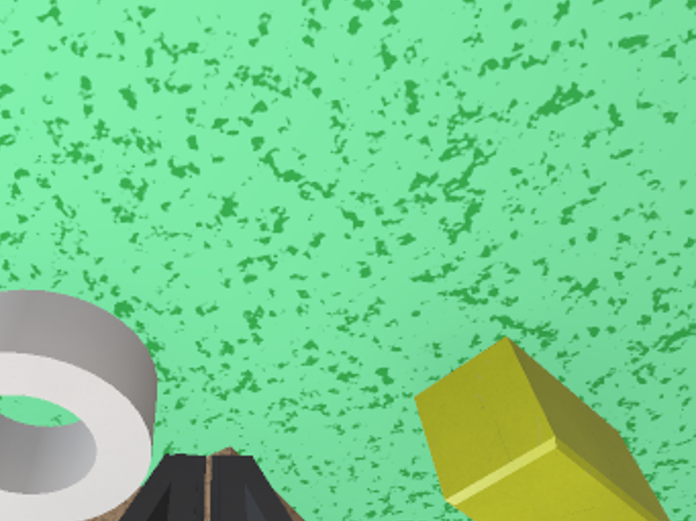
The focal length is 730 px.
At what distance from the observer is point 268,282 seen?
6.26 inches

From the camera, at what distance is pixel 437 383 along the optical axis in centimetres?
18.2

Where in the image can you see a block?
(539, 466)

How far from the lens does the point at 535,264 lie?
6.54 inches

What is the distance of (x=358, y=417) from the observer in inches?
7.43

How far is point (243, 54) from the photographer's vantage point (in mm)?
126

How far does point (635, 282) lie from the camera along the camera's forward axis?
0.568 feet
